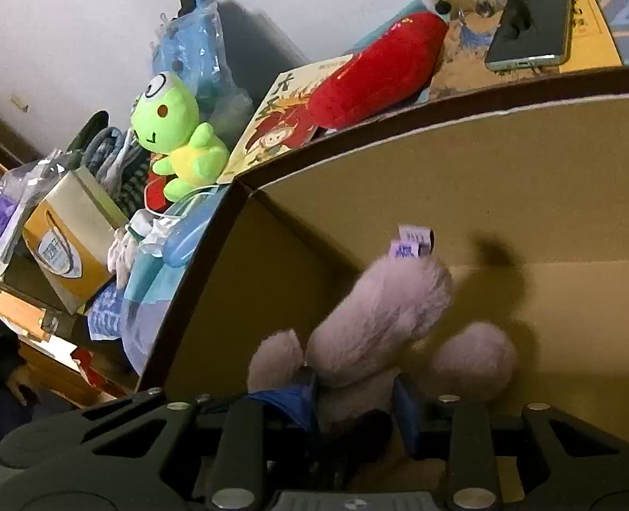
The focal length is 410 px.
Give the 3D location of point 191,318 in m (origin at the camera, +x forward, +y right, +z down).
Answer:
(0.206, -0.064, 0.032)

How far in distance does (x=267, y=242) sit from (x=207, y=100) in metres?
0.397

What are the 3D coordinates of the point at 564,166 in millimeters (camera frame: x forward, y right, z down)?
(154, 109, -41)

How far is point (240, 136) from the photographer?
0.570 meters

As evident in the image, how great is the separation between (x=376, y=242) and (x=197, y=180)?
36.9cm

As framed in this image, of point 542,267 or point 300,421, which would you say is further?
point 542,267

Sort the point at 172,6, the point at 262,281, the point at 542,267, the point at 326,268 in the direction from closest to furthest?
the point at 542,267
the point at 262,281
the point at 326,268
the point at 172,6

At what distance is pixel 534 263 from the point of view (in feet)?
0.670

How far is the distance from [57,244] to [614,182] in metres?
0.742

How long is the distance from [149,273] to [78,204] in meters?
0.207

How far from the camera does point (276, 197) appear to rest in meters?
0.234

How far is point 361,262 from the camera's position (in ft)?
0.882

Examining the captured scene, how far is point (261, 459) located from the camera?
2.64 inches

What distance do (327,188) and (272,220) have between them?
0.146 feet

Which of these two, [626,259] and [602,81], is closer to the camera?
[602,81]

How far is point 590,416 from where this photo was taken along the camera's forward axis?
0.477 feet

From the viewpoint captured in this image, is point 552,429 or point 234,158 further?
point 234,158

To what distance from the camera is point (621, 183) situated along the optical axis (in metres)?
0.143

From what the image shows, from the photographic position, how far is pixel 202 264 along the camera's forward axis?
8.43 inches

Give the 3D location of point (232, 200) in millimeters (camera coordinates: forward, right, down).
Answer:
(227, -46, -31)

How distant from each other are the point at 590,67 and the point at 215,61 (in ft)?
1.561

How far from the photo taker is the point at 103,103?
971 millimetres

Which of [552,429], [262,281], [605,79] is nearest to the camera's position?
[552,429]
